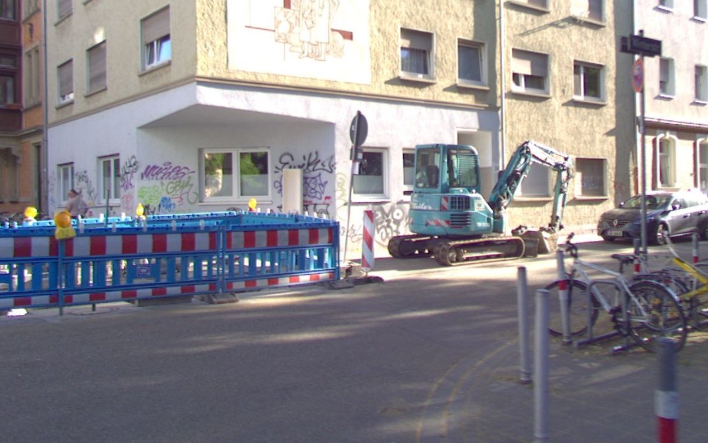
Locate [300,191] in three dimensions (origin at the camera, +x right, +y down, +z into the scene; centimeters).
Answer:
(-129, -70, 1570)

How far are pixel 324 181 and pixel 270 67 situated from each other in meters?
2.96

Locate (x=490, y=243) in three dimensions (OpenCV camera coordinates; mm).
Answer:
(2936, 468, 13688)

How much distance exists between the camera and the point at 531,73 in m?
19.7

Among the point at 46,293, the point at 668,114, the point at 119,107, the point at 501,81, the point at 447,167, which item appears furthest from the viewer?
the point at 668,114

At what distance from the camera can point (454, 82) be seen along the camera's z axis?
702 inches

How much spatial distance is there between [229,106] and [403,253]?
4.98 m

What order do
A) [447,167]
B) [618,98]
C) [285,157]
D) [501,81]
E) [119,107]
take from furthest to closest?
[618,98]
[501,81]
[119,107]
[285,157]
[447,167]

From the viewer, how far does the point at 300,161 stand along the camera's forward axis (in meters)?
15.8

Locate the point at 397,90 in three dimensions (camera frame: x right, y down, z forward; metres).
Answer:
(1.15, -3.34, 16.70)

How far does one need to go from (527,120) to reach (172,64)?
10.6 metres

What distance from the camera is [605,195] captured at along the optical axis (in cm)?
2196

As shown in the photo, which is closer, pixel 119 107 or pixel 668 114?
pixel 119 107

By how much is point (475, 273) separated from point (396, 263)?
1.88m

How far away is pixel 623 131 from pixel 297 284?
15154 millimetres

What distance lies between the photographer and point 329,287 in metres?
10.8

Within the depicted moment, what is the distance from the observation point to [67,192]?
865 inches

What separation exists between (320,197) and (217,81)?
3649mm

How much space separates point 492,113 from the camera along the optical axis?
1871cm

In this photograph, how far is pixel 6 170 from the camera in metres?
26.9

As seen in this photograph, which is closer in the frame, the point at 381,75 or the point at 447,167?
the point at 447,167

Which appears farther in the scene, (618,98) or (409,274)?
(618,98)

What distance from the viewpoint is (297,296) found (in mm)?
10327
